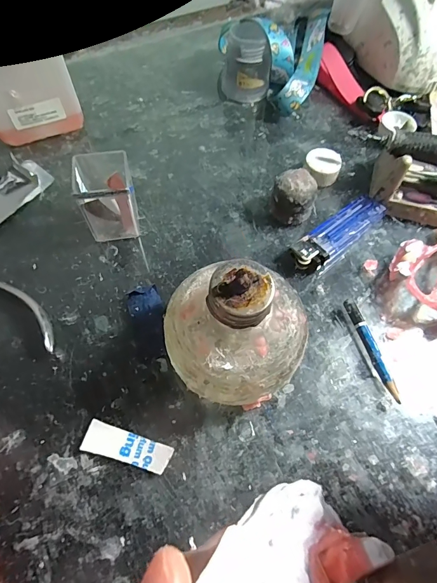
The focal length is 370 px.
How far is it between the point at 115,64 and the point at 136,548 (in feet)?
1.337

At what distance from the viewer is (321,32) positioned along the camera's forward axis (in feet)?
1.136

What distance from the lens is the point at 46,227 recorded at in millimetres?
271

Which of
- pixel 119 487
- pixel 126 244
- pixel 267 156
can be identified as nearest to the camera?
pixel 119 487

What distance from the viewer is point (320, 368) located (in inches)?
8.78

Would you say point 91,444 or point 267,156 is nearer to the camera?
point 91,444

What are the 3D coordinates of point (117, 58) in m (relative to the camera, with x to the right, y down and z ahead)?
(-0.103, -0.238, 0.376)

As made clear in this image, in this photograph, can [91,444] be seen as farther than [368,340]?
No

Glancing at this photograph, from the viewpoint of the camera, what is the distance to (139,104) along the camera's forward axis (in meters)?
0.342

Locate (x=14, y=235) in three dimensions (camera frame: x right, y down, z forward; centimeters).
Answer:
(-14.8, -4.0, 26.8)

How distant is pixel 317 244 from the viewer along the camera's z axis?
25.2 cm

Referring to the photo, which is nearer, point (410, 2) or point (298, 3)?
point (410, 2)

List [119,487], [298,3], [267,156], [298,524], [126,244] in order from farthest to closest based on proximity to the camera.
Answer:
[298,3] > [267,156] > [126,244] > [119,487] > [298,524]

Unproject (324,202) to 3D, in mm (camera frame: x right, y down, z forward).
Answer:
(82, -69, 287)

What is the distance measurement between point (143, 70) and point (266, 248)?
240 mm

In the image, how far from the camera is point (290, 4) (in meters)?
0.442

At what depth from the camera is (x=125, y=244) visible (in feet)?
0.868

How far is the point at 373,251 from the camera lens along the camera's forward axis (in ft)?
0.877

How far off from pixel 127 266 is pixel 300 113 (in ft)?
0.717

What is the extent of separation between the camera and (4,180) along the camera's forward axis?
283 millimetres

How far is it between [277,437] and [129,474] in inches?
3.18

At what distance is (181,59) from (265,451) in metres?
0.374

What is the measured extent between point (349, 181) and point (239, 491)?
0.241 meters
